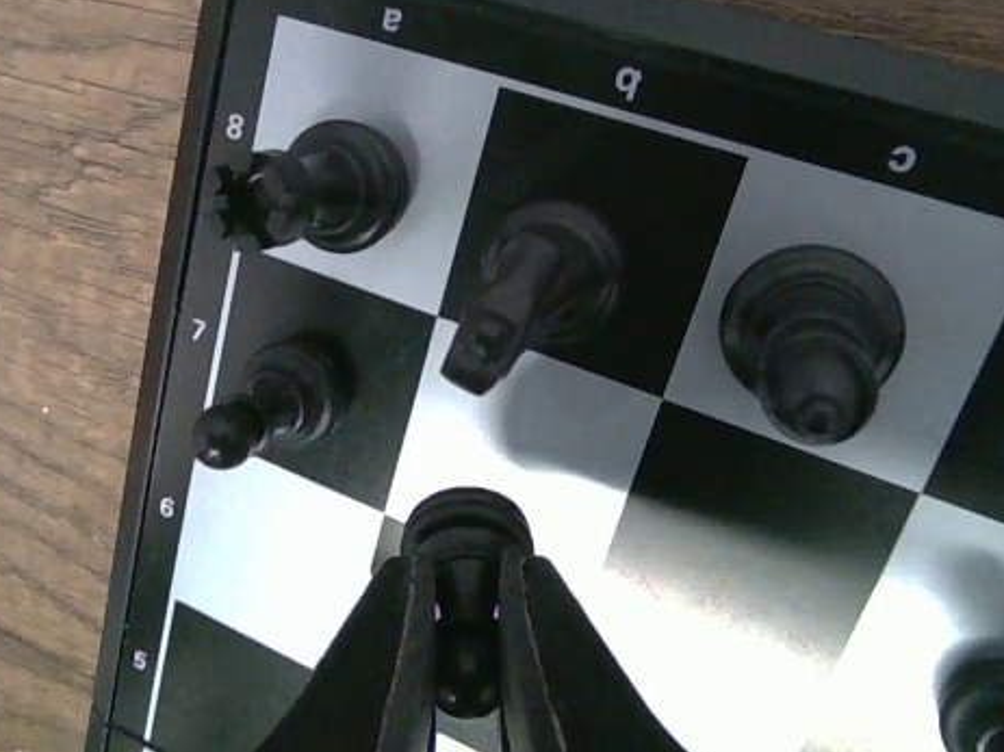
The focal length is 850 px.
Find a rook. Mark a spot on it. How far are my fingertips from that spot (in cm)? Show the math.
Where the fingertips would meet: pixel (465, 606), depth ≈ 9.5 cm
Rook: pixel (322, 187), depth ≈ 10.0 cm
Forward = object depth − fingertip depth = 10.0 − 9.5 = 0.5 cm
Right of the fingertips ≈ -1.7 cm
Down from the fingertips ≈ -4.8 cm
Distance = √(forward² + right² + down²) = √(0.5² + (-1.7)² + (-4.8)²) = 5.1 cm
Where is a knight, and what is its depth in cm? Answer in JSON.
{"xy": [532, 284], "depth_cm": 8.3}
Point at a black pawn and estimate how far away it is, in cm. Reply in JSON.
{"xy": [467, 566], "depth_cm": 9.2}
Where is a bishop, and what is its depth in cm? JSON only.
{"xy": [812, 334], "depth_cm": 7.6}
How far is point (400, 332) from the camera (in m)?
0.118
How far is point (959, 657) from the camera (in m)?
0.101
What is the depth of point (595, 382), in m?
0.110
